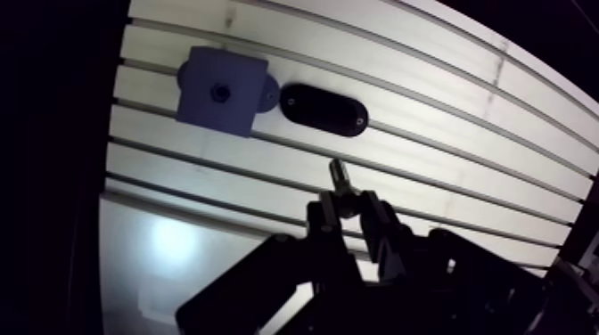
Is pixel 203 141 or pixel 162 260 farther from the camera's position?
pixel 162 260

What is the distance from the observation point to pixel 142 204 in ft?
1.376

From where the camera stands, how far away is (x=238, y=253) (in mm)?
444

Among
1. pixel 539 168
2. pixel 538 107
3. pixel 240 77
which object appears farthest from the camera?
pixel 539 168

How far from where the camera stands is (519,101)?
403 millimetres

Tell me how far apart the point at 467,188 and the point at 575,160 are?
0.795ft

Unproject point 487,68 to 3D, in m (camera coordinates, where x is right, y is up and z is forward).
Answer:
(0.263, 0.135, 0.378)

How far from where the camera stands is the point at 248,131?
0.326 meters

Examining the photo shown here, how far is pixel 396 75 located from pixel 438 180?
156 mm

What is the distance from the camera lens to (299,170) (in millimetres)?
418

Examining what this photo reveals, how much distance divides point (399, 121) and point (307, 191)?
0.476ft

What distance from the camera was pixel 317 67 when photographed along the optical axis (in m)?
0.378

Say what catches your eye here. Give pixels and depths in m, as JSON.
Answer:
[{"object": "table", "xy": [445, 151], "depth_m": 0.421}]

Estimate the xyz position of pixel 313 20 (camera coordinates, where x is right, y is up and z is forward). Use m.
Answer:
(0.030, 0.171, 0.363)

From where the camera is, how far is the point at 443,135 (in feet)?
1.341

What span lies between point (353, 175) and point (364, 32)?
175 millimetres

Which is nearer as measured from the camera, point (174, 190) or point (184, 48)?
point (184, 48)

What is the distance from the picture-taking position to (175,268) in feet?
1.468
